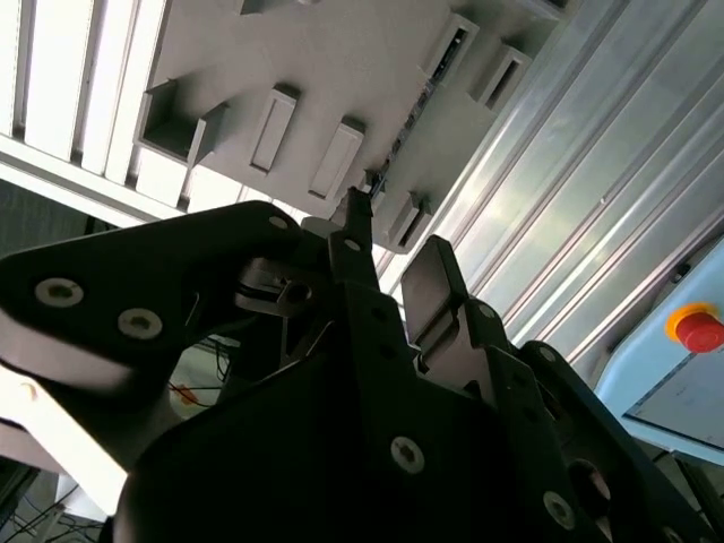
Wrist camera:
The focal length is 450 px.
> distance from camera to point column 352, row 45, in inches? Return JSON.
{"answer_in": 10.6}
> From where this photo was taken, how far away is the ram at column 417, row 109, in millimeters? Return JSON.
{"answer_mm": 280}
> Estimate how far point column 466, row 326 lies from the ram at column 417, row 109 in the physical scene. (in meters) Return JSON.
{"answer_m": 0.198}
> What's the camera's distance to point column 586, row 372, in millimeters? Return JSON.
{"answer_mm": 413}
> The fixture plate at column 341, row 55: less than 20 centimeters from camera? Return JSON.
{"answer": false}
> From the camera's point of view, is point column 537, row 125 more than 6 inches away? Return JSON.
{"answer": true}
